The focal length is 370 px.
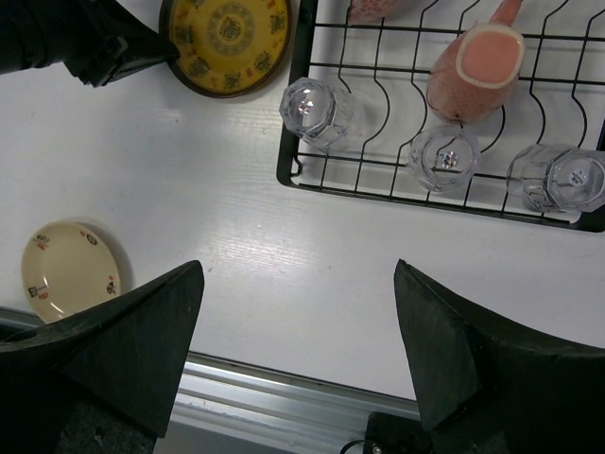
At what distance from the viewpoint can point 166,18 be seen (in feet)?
1.350

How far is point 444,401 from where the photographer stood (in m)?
0.092

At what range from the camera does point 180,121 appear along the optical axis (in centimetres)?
43.2

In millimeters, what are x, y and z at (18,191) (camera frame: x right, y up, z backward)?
(-393, 45, -495)

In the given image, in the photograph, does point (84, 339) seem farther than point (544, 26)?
No

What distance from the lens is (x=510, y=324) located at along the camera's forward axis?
0.087 meters

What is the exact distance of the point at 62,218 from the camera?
19.12 inches

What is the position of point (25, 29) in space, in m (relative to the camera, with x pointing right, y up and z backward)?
(-0.217, 0.149, -0.282)

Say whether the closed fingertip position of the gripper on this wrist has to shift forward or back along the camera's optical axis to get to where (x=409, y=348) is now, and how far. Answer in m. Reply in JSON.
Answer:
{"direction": "back", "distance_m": 0.024}

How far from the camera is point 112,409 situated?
0.084 meters

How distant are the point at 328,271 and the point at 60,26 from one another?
334 millimetres

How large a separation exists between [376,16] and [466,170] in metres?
0.157

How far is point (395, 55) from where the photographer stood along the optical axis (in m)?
0.360

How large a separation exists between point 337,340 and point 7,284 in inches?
18.57

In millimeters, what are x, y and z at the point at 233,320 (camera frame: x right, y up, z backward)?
(-94, -116, -452)

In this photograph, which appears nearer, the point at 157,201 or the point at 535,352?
the point at 535,352

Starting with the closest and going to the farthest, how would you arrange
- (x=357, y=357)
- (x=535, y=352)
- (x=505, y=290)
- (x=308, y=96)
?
1. (x=535, y=352)
2. (x=308, y=96)
3. (x=505, y=290)
4. (x=357, y=357)

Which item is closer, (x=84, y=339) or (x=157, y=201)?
(x=84, y=339)

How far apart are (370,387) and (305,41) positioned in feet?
1.237

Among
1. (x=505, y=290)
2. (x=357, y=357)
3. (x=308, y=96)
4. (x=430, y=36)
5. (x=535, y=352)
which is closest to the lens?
(x=535, y=352)

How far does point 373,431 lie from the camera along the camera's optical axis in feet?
1.396

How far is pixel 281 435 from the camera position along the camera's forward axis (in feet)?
1.495

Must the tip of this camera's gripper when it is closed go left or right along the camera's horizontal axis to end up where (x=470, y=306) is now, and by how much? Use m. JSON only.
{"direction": "right", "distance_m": 0.048}

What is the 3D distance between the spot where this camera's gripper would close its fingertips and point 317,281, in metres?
0.278

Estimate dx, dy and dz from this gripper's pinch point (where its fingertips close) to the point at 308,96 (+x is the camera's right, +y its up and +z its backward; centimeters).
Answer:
(0.4, 12.5, -15.9)

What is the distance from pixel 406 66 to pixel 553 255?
9.38 inches

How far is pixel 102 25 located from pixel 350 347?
40.1 cm
